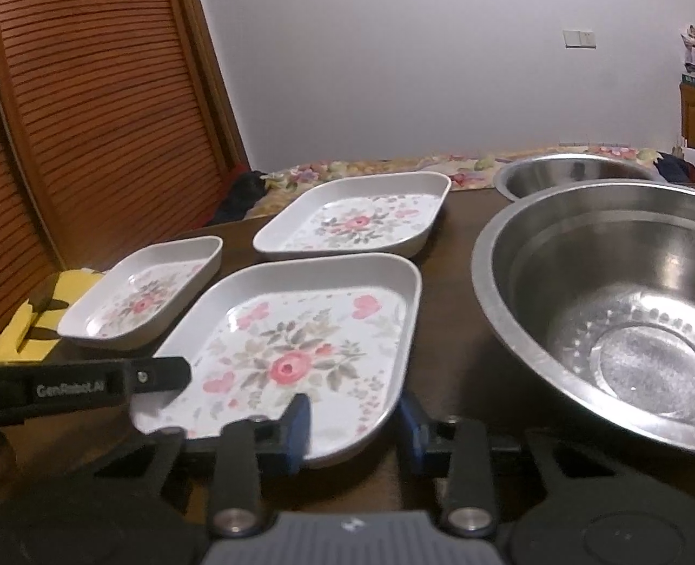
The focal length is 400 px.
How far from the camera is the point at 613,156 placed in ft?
3.415

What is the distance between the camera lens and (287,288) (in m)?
0.228

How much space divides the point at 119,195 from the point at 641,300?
40.99 inches

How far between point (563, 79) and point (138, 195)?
1.883 m

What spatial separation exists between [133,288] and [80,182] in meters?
0.637

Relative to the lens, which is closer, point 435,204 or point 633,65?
point 435,204

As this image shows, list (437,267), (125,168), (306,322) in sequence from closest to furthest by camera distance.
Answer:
(306,322) → (437,267) → (125,168)

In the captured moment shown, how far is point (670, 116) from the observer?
1.444 metres

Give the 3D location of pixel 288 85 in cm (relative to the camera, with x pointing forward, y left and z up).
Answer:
(198.1, 31.9, 106.9)

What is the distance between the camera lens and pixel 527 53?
1573mm

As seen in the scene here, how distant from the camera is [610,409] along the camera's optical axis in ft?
0.241

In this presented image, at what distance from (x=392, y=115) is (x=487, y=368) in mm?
1993

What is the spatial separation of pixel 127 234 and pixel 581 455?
104.6cm

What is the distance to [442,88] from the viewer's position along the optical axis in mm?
1793

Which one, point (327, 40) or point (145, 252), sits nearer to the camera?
point (145, 252)

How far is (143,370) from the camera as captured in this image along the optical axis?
0.160 m

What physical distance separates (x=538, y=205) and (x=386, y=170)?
1216 mm

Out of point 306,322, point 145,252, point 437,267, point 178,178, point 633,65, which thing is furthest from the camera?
point 633,65

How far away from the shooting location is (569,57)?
1508 mm

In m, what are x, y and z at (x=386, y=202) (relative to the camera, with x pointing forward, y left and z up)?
(0.353, -0.035, 0.071)

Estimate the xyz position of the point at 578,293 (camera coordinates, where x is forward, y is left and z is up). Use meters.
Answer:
(0.181, -0.118, -0.004)

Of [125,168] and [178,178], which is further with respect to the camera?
[178,178]

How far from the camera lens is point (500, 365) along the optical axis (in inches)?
6.51
